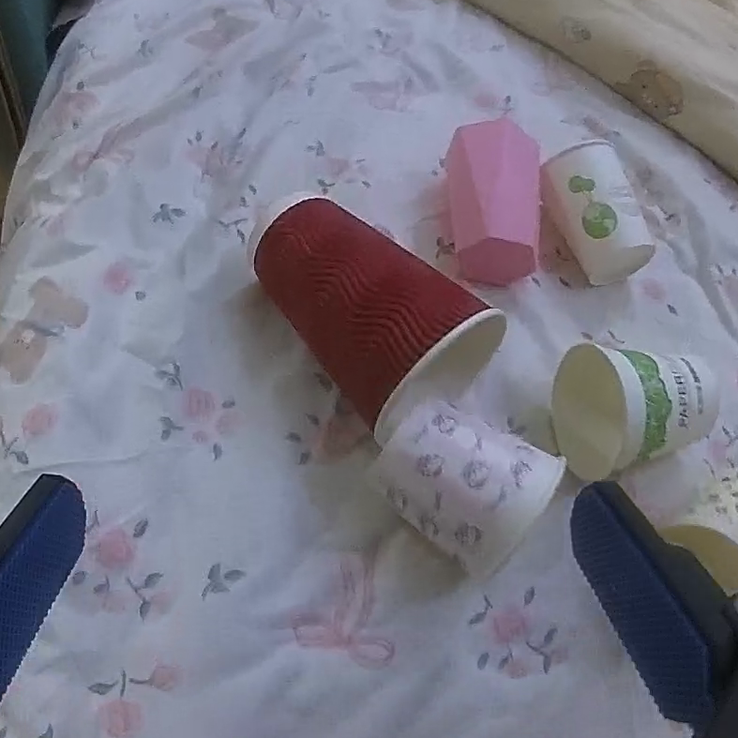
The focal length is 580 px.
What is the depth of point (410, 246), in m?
0.369
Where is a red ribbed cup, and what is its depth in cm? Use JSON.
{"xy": [387, 323], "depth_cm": 25.2}
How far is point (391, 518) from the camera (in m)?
0.273
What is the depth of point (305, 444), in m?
0.291
